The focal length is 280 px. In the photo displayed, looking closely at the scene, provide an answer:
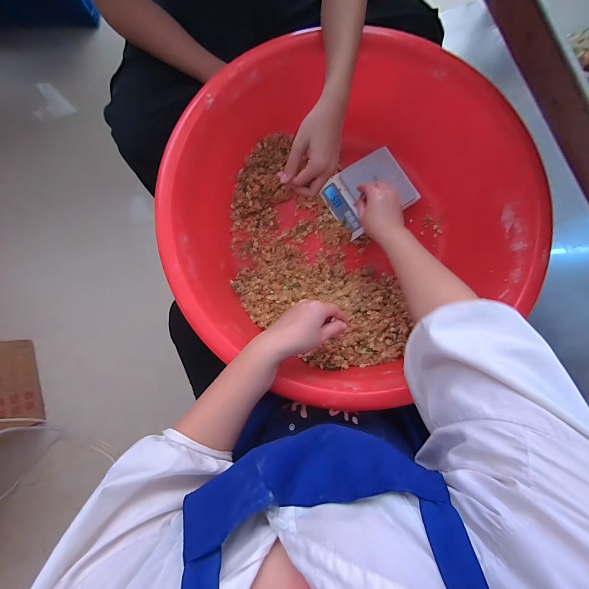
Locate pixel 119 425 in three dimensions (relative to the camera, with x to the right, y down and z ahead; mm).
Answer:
(-648, 484, 1030)

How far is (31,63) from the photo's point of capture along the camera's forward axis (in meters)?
1.230

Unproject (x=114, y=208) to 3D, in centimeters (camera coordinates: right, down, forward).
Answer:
(-84.2, -39.9, 129.9)

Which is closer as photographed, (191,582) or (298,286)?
(191,582)

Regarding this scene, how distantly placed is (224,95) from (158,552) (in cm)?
60.9

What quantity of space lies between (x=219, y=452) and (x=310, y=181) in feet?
1.470

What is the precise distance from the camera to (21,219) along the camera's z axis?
1200 mm

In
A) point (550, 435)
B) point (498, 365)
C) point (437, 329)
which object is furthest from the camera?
point (437, 329)

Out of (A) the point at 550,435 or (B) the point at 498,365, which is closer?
(A) the point at 550,435

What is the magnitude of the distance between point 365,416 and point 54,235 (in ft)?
4.848

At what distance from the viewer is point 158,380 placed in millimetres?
1092

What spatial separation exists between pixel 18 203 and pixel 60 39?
73.8 centimetres

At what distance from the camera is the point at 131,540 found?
0.830ft

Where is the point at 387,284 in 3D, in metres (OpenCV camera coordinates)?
(0.206, -0.021, 0.613)

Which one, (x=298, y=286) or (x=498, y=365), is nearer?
(x=498, y=365)

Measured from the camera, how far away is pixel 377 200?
0.494 m

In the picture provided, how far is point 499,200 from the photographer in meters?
0.518

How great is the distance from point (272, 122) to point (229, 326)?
1.457 ft

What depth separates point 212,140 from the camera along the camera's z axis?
503mm

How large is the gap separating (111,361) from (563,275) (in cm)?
174.8

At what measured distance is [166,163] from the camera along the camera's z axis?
45.2 cm

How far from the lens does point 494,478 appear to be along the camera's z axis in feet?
0.628

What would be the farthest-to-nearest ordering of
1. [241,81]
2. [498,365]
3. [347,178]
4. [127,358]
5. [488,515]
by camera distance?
[127,358]
[347,178]
[241,81]
[498,365]
[488,515]
